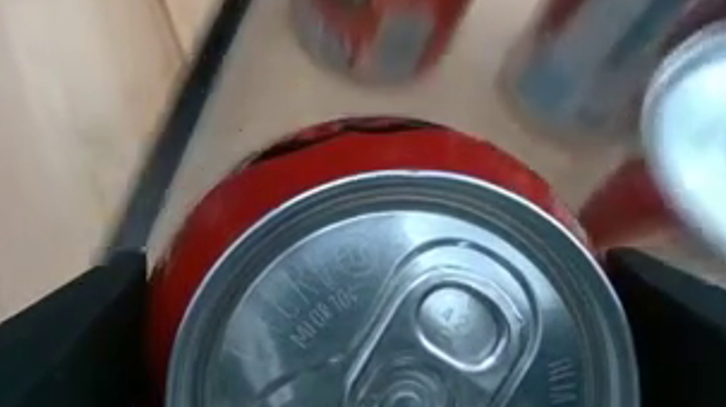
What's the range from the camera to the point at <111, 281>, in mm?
93
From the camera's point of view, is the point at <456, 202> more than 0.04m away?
yes
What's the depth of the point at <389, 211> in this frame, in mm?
93
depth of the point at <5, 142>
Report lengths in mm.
413
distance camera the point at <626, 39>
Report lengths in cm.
23.3
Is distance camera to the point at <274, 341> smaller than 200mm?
yes
